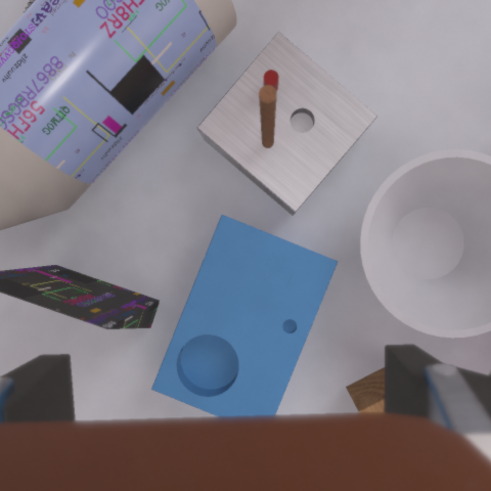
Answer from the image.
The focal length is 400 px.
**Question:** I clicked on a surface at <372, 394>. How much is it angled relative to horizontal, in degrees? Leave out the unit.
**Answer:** 90

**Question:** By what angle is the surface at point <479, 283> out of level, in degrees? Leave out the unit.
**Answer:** 56

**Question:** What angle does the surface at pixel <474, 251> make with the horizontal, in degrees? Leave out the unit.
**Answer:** 56

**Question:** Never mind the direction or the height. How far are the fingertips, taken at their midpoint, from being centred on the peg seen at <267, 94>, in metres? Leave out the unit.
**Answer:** 0.090

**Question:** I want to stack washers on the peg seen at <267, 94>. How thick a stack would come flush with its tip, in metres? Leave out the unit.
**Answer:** 0.065

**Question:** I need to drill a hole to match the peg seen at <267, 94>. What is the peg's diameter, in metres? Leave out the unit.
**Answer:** 0.006

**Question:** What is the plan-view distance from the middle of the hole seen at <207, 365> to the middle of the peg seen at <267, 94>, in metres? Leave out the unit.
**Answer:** 0.117

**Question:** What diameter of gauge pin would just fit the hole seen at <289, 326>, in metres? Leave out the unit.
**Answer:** 0.007

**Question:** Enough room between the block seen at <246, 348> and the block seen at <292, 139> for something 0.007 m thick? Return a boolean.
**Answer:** True

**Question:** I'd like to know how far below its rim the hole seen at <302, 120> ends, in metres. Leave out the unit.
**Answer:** 0.007

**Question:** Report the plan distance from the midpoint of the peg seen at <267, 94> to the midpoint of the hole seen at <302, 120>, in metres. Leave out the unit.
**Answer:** 0.020

